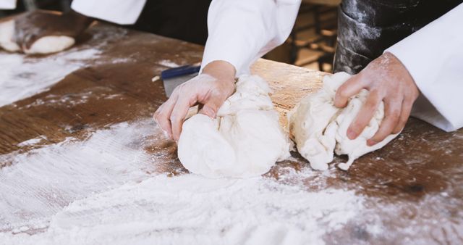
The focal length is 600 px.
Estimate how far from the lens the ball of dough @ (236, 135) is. 100.1 cm
